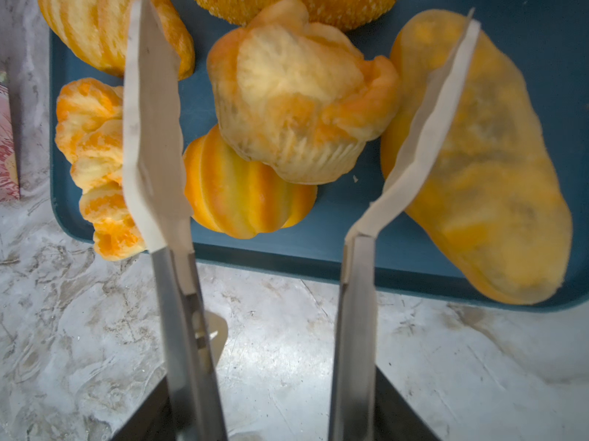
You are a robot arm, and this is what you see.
pixel x=172, y=390 camera depth - 5.9 cm
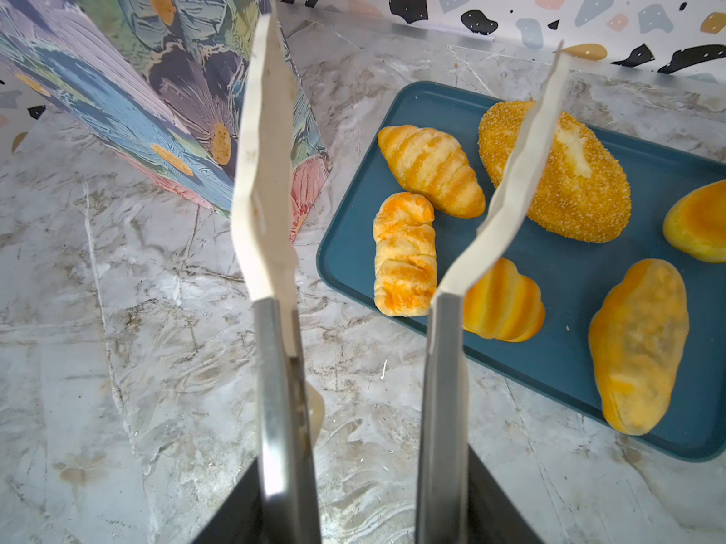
pixel x=77, y=280 camera depth - 37.8 cm
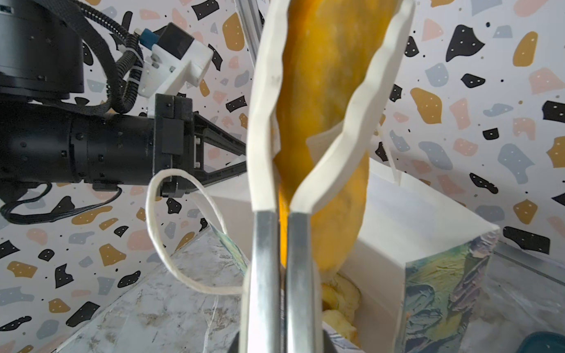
pixel x=128, y=311 camera depth - 50.9 cm
